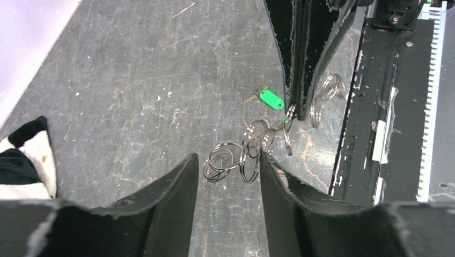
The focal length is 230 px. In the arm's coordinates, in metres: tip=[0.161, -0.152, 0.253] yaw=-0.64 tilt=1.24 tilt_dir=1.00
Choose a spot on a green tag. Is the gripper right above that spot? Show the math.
Green tag: pixel (269, 97)
Spot straight below the gripper: (261, 191)
Offset right in the picture ≈ 0.025 m
Offset up in the picture ≈ 0.166 m
Picture right, in the arm's axes = (cos(yaw), sin(yaw)) = (cos(-0.64), sin(-0.64)) = (0.802, -0.597)
Picture up, in the arm's axes = (-sin(yaw), cos(yaw)) = (0.597, 0.802)
Move = offset right × picture right + offset up × picture up = 0.025 × (0.802, -0.597) + 0.166 × (0.597, 0.802) = (0.119, 0.118) m
New position = tip + move = (0.161, -0.152) + (0.119, 0.118) = (0.280, -0.034) m
Distance to move = √(0.119² + 0.118²) = 0.168 m
Lined up (within 0.02 m)? 0.168 ≥ 0.02, so no
